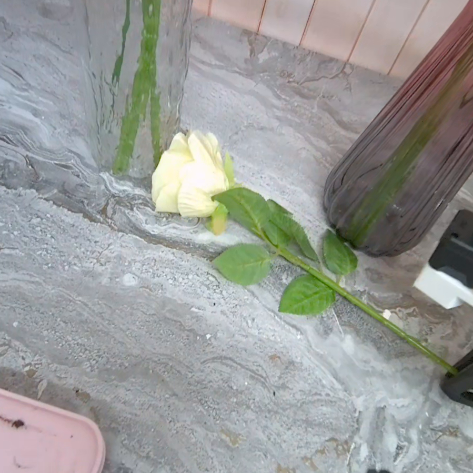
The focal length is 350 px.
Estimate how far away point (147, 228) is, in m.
0.282
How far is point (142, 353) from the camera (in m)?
0.236
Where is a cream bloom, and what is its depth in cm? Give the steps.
Position in the image: (190, 179)
Edges: (156, 167), (229, 180)
Span in pixels = √((229 - 156)² + (180 - 167)²) = 74 px
Real span ≈ 5.8 cm
Distance = focal length · real span / span in pixels = 350 · 5.8 / 74 = 27.4 cm
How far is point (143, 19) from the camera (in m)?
0.206
